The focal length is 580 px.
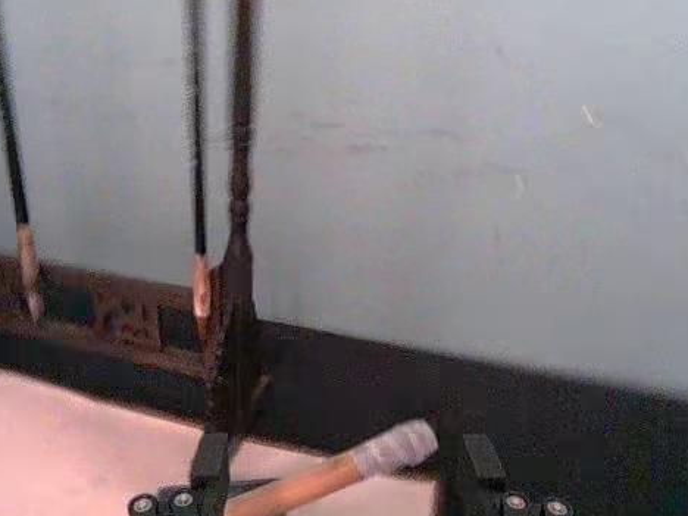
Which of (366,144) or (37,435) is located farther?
(366,144)

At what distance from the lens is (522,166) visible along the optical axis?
0.430 m

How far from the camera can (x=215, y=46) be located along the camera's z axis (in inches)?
17.73

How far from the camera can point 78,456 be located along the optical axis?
0.355 metres

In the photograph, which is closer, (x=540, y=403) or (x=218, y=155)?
(x=540, y=403)

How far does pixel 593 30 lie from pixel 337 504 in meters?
0.341

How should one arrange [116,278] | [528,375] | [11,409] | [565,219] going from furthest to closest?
1. [528,375]
2. [565,219]
3. [11,409]
4. [116,278]

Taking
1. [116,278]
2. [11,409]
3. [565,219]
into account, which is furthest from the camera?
[565,219]

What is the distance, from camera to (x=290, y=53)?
1.439ft

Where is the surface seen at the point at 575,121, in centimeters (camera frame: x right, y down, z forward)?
(16.1, -9.5, 41.0)

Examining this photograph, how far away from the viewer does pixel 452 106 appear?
42.6 centimetres

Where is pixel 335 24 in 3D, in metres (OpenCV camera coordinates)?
(-0.006, -0.170, 0.423)

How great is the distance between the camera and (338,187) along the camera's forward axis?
0.471 metres

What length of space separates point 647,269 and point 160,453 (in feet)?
1.210

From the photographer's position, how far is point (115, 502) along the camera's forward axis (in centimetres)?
32.6

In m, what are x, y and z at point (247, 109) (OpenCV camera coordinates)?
(-0.049, -0.075, 0.292)

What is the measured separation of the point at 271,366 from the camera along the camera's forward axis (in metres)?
0.464

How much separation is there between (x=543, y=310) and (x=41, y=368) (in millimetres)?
395

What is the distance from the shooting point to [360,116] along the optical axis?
445mm

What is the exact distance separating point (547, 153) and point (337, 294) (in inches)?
8.09

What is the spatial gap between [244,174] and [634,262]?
0.990ft

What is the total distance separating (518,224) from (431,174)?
76 mm
